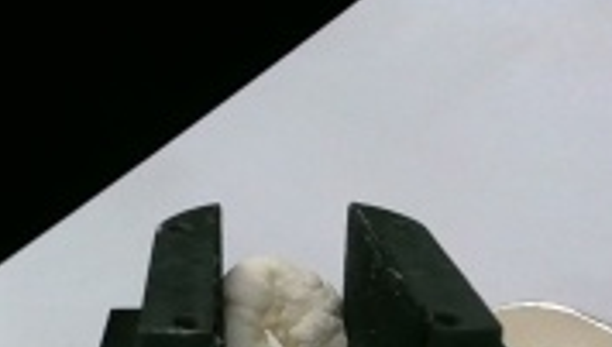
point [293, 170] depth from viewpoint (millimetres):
447
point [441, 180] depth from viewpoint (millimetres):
380
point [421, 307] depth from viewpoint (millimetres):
76
